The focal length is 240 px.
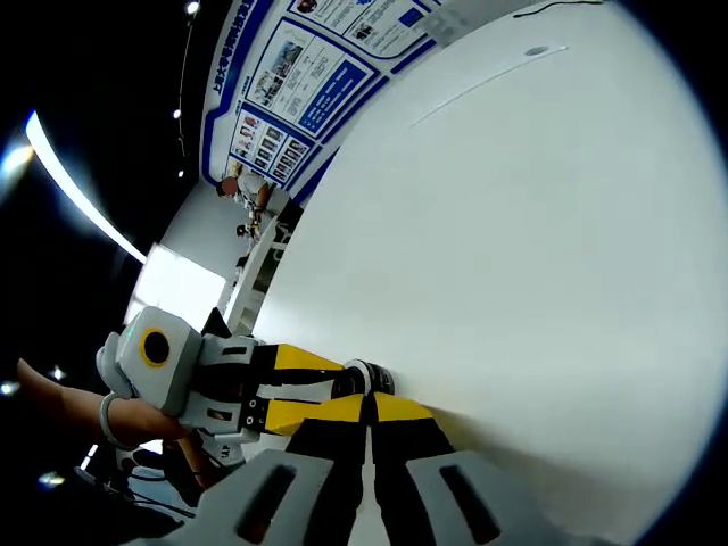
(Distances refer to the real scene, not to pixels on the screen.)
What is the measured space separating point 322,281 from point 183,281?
4.389 m

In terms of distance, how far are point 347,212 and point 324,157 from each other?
273.3 cm

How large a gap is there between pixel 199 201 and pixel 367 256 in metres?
4.774

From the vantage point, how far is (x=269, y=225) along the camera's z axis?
2023 millimetres

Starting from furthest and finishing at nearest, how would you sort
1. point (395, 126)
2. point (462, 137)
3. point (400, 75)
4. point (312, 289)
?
point (400, 75) → point (395, 126) → point (312, 289) → point (462, 137)

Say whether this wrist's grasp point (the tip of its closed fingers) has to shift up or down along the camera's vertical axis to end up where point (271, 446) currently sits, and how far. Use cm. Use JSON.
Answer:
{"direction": "down", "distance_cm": 13.7}

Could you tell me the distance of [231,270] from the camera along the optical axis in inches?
150.25

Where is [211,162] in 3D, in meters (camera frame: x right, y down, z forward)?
(-2.613, -1.973, 3.008)

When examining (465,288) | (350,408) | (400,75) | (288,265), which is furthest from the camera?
(400,75)

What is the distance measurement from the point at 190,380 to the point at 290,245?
51.1cm

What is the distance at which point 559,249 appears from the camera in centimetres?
8.9

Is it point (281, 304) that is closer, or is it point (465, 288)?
point (465, 288)

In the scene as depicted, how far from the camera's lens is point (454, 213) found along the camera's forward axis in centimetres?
16.3

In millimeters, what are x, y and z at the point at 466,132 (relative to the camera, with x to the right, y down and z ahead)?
(98, -149, 194)

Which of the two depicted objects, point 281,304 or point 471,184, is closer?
point 471,184

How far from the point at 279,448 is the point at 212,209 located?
4.674 meters

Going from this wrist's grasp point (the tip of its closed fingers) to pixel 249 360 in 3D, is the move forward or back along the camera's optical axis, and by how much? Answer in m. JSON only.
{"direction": "forward", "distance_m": 0.023}

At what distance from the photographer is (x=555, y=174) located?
3.94 inches

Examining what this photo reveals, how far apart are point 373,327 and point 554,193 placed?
154mm

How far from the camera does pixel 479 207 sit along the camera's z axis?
0.145m

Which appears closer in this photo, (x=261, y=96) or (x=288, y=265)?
(x=288, y=265)

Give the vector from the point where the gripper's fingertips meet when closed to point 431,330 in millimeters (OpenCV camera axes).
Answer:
(33, -33, 9)

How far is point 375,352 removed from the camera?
164 mm

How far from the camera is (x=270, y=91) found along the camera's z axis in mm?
1775

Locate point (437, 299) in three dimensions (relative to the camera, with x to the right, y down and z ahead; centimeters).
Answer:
(4.2, 1.1, 14.2)

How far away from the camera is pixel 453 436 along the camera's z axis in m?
0.091

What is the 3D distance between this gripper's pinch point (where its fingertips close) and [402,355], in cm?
3.0
